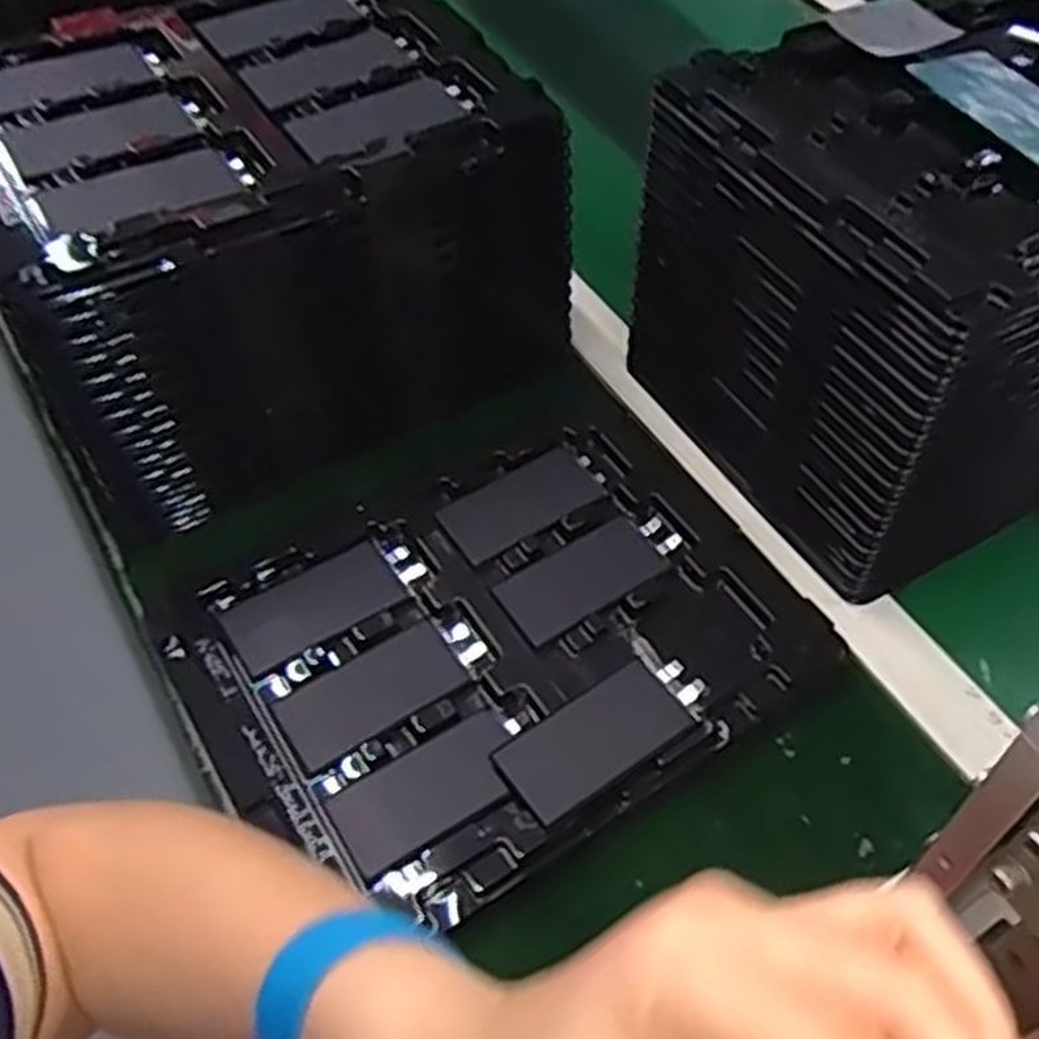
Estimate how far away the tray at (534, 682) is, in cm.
48.7
